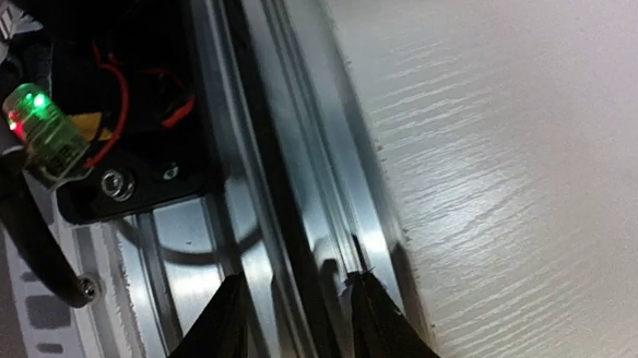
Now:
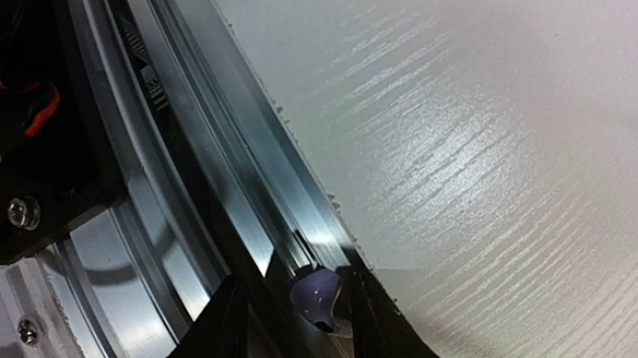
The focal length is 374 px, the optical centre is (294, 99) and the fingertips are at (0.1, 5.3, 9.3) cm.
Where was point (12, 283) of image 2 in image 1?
[77, 241]
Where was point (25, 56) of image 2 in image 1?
[140, 36]
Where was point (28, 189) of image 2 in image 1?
[123, 163]
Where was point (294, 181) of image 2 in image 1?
[366, 203]
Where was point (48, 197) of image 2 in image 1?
[144, 174]
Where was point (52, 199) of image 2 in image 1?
[149, 177]
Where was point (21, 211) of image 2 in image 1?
[116, 182]
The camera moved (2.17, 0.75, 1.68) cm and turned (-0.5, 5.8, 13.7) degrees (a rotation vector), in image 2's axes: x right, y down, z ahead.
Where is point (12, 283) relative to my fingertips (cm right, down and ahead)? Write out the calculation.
In image 1: (77, 241)
Lens distortion: too large to triangulate
Depth ≈ 9.9 cm
Right of the camera ≈ -10.5 cm
Down from the camera ≈ 6.9 cm
Offset = (right, down, depth) - fingertips = (-10.5, 6.9, 9.9) - (0.1, 5.3, 9.3) = (-10.6, 1.6, 0.6) cm
Between the fingers? no
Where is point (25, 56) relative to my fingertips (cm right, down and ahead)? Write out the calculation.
In image 1: (140, 36)
Lens distortion: too large to triangulate
Depth ≈ 11.4 cm
Right of the camera ≈ -10.1 cm
Down from the camera ≈ -1.6 cm
Offset = (right, down, depth) - fingertips = (-10.1, -1.6, 11.4) - (0.1, 5.3, 9.3) = (-10.2, -6.9, 2.1) cm
Between the fingers? no
